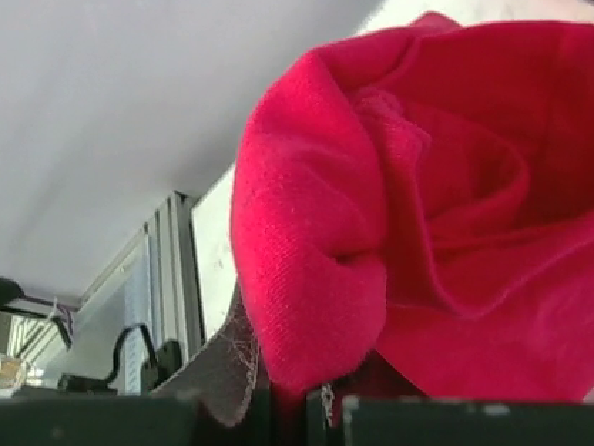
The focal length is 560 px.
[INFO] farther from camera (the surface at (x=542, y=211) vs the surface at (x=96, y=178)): the surface at (x=96, y=178)
